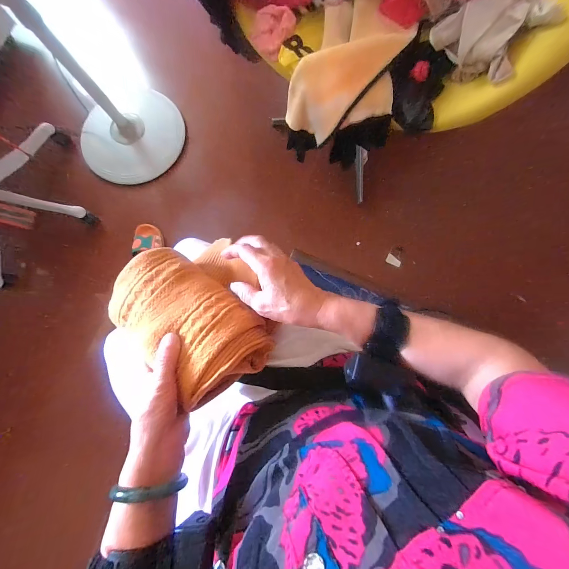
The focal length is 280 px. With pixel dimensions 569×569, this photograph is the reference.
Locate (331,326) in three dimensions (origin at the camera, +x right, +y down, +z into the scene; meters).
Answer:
(0.051, 0.045, 0.308)

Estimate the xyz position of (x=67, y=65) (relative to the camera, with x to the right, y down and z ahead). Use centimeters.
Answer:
(-60.4, -61.1, 77.5)

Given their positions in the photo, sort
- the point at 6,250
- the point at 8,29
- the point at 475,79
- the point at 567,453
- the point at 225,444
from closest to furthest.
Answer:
the point at 567,453 < the point at 225,444 < the point at 475,79 < the point at 6,250 < the point at 8,29

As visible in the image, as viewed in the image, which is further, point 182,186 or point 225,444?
point 182,186

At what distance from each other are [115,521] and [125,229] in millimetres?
1023

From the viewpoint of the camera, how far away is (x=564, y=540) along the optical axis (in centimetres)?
12.1

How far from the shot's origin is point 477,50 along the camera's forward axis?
45.7 centimetres

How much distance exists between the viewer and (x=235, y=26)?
0.582m

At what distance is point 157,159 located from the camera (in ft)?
3.325

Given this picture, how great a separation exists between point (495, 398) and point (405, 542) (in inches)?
5.54

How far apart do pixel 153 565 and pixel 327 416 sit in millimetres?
198

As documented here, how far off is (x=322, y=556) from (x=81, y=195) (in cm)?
132.5

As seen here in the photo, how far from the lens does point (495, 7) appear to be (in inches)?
17.14

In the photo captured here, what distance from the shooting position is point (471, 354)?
0.932ft

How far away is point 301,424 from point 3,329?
1.290 m

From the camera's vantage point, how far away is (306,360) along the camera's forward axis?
1.242ft

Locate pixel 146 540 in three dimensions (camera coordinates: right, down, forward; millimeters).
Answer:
(-122, 225, 259)

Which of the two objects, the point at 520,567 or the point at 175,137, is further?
the point at 175,137

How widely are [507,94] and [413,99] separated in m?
0.147

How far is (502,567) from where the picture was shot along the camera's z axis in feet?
0.428

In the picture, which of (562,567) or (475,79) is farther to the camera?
(475,79)

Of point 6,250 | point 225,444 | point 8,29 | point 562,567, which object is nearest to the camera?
point 562,567

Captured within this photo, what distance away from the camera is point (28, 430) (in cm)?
115.6
